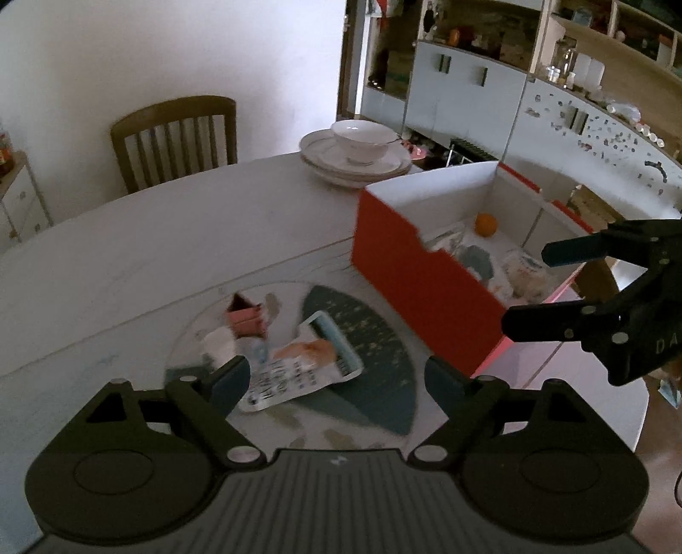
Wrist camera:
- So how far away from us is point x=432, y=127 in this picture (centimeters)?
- About 224.2 centimeters from the camera.
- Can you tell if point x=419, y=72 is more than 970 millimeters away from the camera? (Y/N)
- Y
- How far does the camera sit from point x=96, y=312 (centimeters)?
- Depth: 31.0 centimeters.
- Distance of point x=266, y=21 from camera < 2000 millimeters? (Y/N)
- Y
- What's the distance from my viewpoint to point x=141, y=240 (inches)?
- I'd estimate 15.9 inches.
